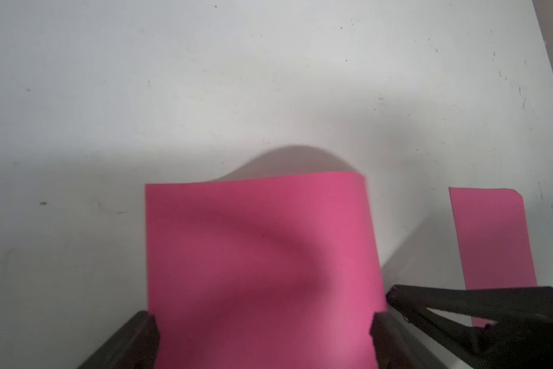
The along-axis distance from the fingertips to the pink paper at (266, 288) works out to 12 mm.
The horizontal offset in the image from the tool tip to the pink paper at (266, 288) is 1 mm to the right.
